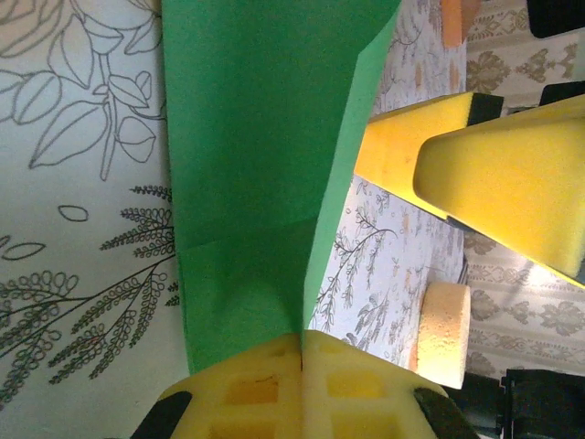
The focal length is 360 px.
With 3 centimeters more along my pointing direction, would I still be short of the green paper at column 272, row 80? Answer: no
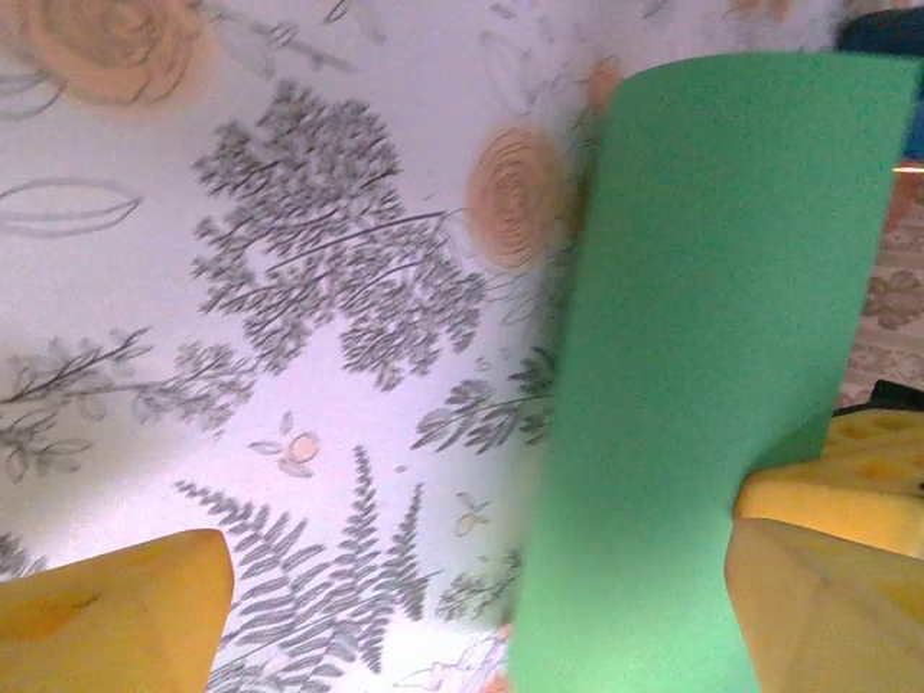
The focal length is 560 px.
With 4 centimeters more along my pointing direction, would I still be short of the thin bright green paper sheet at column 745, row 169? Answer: yes
